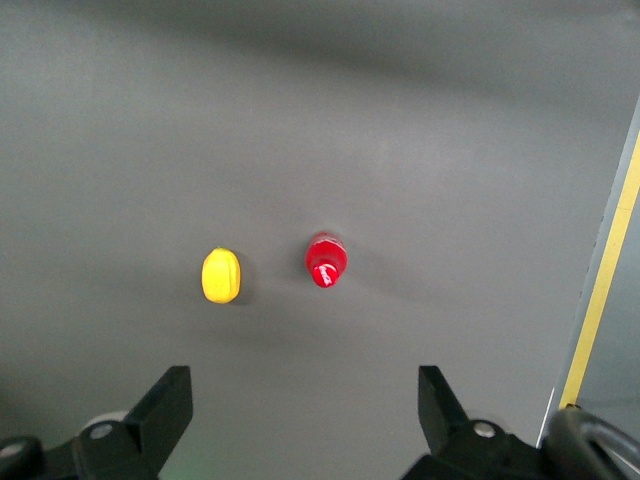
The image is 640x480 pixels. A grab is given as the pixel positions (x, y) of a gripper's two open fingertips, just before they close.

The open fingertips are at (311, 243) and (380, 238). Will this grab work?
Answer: No

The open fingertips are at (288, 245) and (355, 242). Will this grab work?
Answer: No

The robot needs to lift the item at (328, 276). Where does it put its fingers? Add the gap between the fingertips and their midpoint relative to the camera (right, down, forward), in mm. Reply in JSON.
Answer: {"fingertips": [[289, 265], [357, 268]], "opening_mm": 74, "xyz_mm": [-1, 29, 420]}

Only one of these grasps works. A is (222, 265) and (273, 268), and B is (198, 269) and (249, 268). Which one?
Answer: B

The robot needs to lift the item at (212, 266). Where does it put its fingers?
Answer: [[195, 274], [253, 274]]

